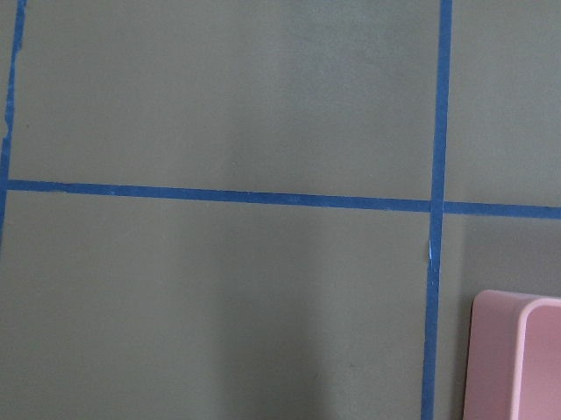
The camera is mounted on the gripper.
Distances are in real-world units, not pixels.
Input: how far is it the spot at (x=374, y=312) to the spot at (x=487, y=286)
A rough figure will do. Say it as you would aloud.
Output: Ten centimetres
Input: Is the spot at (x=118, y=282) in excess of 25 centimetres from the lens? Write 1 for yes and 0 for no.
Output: 1
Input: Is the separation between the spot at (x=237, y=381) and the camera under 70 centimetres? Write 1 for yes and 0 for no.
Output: 1
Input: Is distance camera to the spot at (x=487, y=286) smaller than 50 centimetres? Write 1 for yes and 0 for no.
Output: 1
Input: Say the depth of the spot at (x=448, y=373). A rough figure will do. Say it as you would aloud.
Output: Thirty-four centimetres
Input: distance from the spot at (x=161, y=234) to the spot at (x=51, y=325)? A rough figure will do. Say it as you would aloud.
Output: Fourteen centimetres
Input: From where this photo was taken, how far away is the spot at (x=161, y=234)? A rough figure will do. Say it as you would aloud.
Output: Thirty-seven centimetres
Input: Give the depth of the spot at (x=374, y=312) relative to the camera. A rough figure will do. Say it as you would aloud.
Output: Thirty-five centimetres
